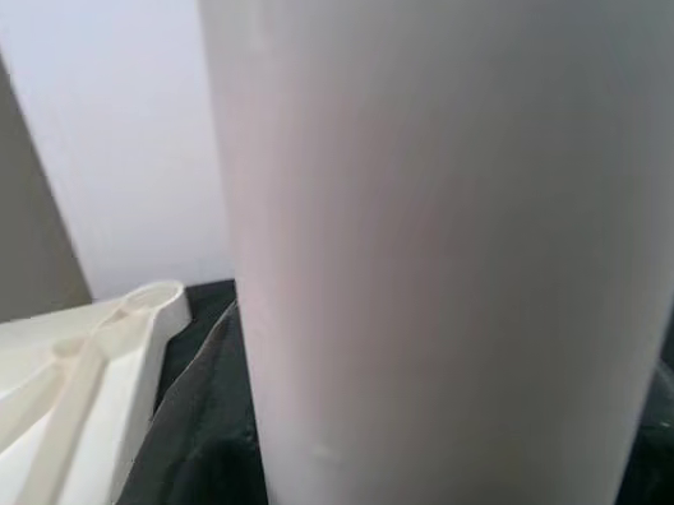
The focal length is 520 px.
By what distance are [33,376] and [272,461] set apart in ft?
1.388

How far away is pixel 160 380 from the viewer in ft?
1.366

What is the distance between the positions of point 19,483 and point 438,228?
36.8cm

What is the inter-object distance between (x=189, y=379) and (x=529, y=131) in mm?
51

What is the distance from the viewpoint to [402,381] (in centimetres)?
5.5

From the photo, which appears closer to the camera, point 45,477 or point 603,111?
point 603,111

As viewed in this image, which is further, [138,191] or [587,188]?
[138,191]

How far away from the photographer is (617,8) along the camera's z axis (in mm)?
42

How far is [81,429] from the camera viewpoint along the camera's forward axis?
1.169 feet

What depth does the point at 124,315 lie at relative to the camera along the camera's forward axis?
468 mm

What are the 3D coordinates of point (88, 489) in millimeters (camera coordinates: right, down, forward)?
(-137, 131, 297)

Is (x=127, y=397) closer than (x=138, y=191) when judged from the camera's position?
Yes

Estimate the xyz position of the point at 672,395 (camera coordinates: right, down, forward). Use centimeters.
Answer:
(4.2, 1.8, 6.4)

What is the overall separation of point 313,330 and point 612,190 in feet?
0.113

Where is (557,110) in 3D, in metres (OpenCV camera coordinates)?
(0.019, -0.013, 0.044)

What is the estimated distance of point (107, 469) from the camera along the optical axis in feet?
1.020

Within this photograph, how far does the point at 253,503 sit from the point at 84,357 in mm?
410

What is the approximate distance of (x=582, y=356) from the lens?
0.056m

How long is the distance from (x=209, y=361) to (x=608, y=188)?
53mm

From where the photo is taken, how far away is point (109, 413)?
37.0 cm

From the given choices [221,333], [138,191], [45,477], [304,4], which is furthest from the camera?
[138,191]

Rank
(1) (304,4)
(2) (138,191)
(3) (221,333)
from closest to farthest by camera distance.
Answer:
(1) (304,4), (3) (221,333), (2) (138,191)

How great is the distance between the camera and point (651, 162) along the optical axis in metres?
0.077
